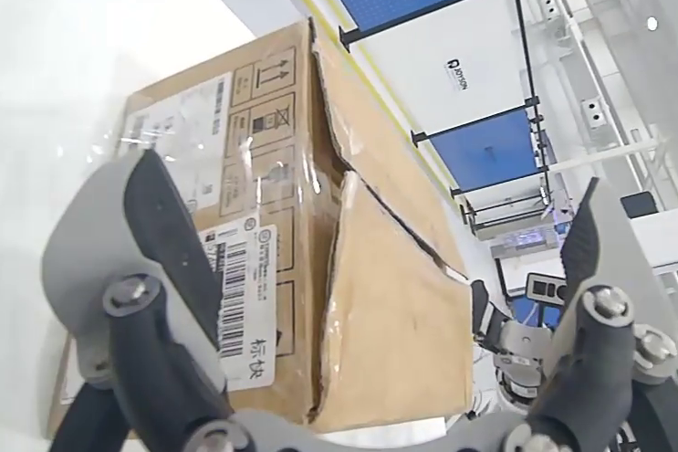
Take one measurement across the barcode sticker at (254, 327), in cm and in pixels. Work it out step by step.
Actual span ≈ 8.4 cm
Opposite edges: (237, 220), (264, 388)
Span in pixels = √((264 − 237)² + (388 − 220)²) = 170 px
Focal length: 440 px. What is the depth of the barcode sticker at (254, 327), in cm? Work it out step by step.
Distance = focal length × actual span ÷ span in pixels = 440 × 8.4 ÷ 170 = 21.7 cm
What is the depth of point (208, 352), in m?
0.083
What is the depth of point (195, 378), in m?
0.071
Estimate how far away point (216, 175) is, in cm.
25.2
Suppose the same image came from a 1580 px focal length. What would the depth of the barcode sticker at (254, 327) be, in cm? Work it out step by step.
Distance = focal length × actual span ÷ span in pixels = 1580 × 8.4 ÷ 170 = 78.1 cm
